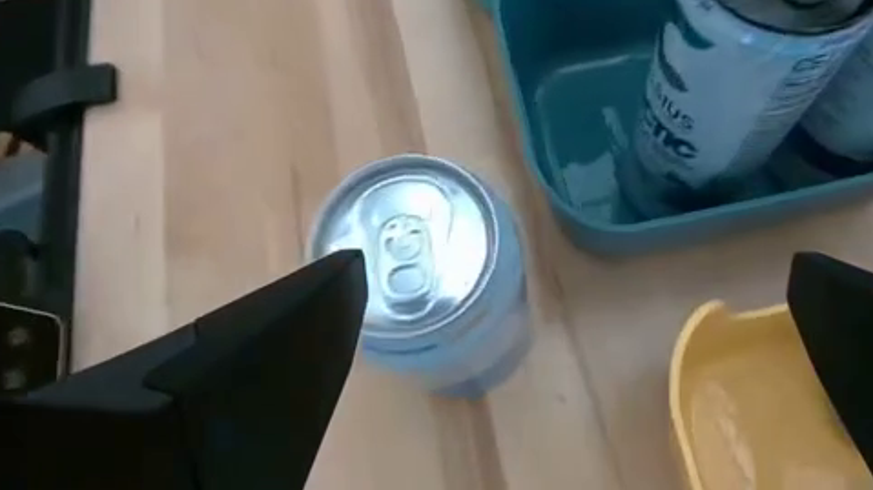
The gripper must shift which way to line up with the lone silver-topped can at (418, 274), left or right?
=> left
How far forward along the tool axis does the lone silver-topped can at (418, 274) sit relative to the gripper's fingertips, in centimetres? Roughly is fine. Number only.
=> 5
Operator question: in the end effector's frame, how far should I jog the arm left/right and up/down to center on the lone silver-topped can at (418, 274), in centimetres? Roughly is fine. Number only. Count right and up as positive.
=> -4, -3
